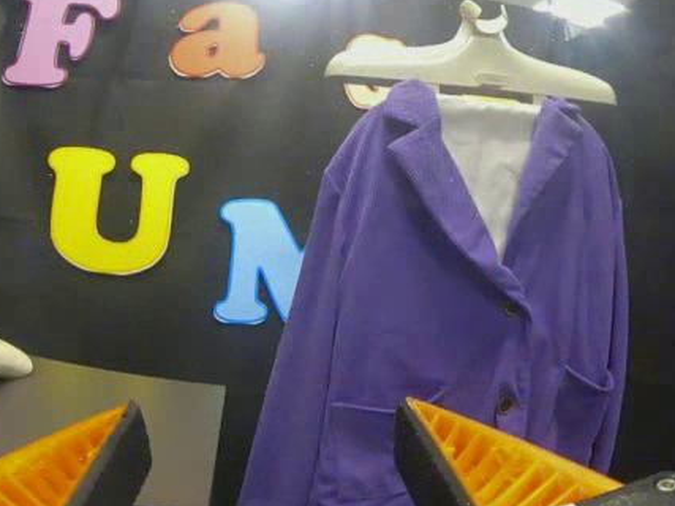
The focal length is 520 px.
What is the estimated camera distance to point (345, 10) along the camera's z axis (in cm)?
118.2

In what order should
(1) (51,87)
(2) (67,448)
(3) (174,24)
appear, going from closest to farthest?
(2) (67,448), (1) (51,87), (3) (174,24)

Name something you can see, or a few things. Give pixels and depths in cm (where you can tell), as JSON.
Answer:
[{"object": "white garment", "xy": [492, 169], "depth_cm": 57.0}, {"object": "cream hanger", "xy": [470, 60]}]

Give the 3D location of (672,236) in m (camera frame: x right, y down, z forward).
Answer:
(0.697, -0.013, 0.911)

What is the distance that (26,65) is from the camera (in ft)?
3.159

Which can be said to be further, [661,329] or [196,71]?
[196,71]

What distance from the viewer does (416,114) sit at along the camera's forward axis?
0.540 meters

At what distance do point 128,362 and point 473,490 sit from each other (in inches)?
41.52

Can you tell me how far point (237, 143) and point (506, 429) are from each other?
2.901ft

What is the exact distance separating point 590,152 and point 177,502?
23.61 inches

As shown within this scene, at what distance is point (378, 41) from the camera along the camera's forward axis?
46.72 inches

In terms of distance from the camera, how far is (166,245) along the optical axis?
3.467 feet

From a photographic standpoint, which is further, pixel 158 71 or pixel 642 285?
pixel 158 71

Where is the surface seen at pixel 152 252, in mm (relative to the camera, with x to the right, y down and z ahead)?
(-389, 4, 1048)

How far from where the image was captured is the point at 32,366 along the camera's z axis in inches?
22.82

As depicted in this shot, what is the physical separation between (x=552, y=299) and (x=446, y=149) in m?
0.224

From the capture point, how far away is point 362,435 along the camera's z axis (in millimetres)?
523

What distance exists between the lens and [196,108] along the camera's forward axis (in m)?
1.102
